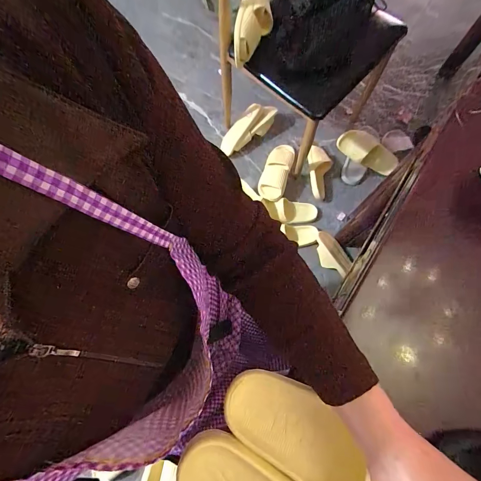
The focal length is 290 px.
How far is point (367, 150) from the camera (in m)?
1.143
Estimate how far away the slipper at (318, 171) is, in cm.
122.1
